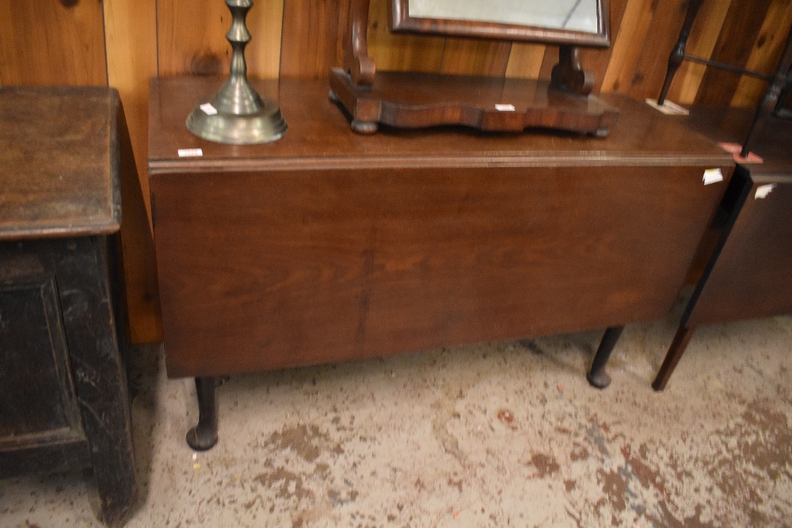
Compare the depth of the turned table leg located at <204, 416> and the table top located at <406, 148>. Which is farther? the turned table leg
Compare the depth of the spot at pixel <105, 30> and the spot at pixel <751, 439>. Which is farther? the spot at pixel <751, 439>
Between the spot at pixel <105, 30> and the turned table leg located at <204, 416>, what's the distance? 0.9 m
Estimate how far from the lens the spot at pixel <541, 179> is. 1.9 m
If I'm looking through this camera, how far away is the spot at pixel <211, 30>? 2.0 m
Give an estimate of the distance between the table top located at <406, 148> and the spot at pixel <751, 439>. 1.4 m
